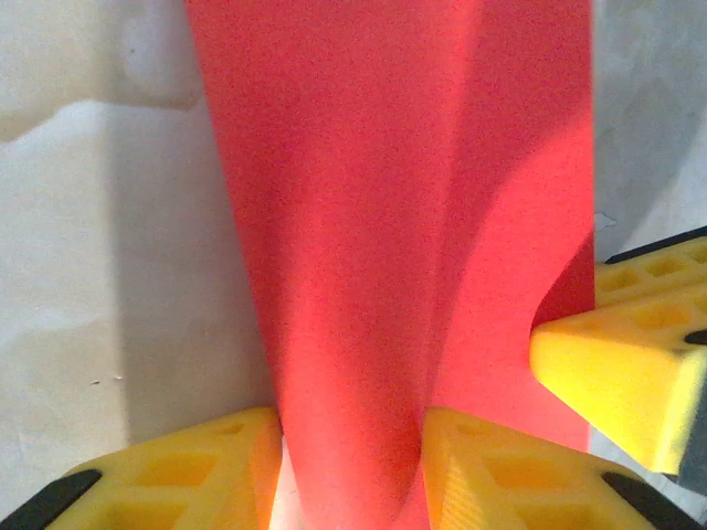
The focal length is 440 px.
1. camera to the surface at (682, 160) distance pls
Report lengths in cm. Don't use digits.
Seventeen centimetres
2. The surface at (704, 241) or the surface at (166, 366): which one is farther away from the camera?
The surface at (704, 241)
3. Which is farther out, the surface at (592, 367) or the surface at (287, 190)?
The surface at (592, 367)
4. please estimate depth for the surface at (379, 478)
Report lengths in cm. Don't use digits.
Ten centimetres
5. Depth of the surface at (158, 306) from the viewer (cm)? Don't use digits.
Eight centimetres
